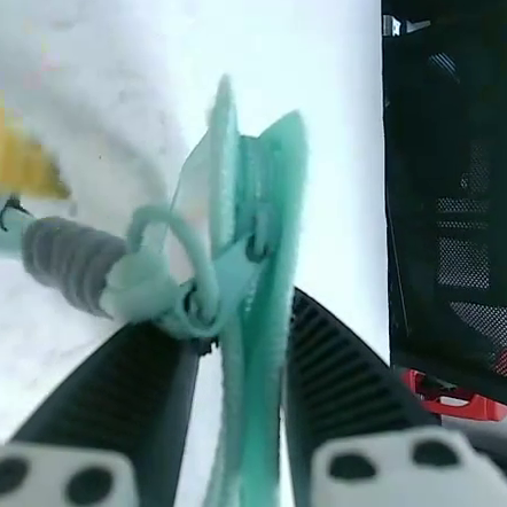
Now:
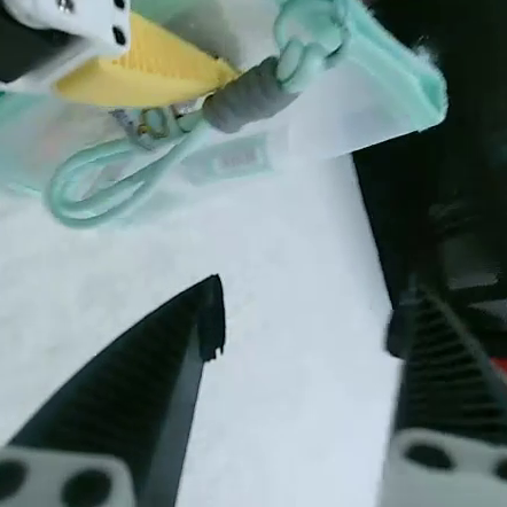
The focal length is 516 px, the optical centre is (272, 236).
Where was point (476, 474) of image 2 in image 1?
on the gripper
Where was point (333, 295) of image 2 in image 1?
[320, 297]
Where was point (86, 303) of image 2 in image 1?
[5, 273]
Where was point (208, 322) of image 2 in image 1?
on the gripper
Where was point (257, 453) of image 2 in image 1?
[192, 475]
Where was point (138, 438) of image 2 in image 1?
on the gripper
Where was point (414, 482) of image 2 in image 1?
on the gripper
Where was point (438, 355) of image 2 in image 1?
on the gripper
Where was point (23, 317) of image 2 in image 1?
out of view
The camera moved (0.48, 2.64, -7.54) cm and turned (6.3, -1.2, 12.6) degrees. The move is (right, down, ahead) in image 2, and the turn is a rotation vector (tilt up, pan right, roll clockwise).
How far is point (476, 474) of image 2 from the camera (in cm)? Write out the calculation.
In image 1: it moves with the camera, so can't triangulate
Depth by eye ≈ 7.6 cm
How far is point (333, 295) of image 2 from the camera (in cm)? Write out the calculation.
In image 1: (320, 297)
Lens distortion: small
Without the rotation = (320, 297) rotated by (-6.3, 1.2, -12.6) degrees = (351, 342)
Shift in y = 342 − 295 = 47 px
Pixels from centre = 342 − 236 = 106 px
Depth = (focal length × move down − pixels from centre × move ahead) ÷ shift = (516 × 2.64 − 106 × (-7.54)) ÷ 47 = (1362.24 − (-799.24)) ÷ 47 = 2161.48 ÷ 47 = 46.0 cm
